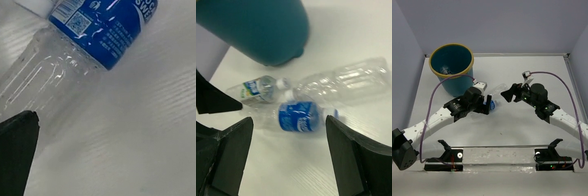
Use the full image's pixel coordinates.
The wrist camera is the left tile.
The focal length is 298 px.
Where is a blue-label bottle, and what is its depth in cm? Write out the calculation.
Location: (107, 10)
Edge pixels: (50, 15), (112, 66)
Apparent span = √((112 - 50)² + (66 - 15)²) = 80 px
Actual span ≈ 6.0 cm
Depth = focal length · actual span / apparent span = 298 · 6.0 / 80 = 22.4 cm
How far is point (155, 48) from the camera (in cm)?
28.7
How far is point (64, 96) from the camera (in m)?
0.24
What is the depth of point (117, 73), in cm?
28.2
